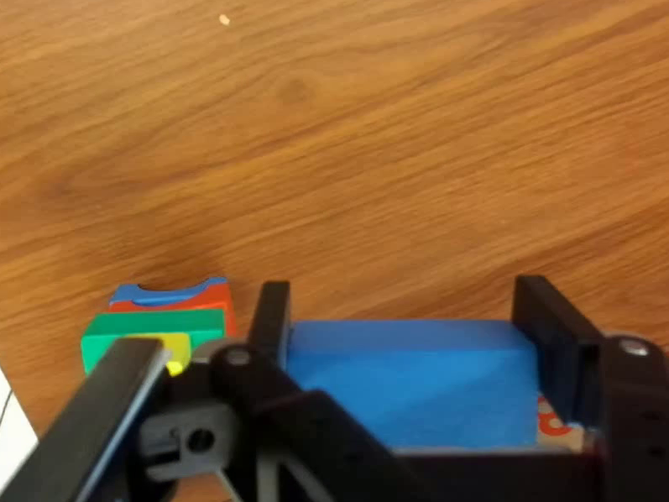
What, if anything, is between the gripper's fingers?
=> A blue rectangular block is between the gripper's fingers.
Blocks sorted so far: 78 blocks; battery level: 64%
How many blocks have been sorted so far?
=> 78 blocks
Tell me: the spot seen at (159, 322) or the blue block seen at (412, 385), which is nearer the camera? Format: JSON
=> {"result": "blue block"}
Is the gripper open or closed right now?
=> The gripper's jaws are apart, partly open around an object.
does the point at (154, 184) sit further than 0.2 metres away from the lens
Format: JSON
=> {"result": true}
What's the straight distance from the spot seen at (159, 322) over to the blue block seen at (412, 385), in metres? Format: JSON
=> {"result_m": 0.157}
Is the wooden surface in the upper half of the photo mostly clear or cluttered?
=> Mostly clear
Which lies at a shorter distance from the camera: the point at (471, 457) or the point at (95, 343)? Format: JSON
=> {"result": "point at (471, 457)"}
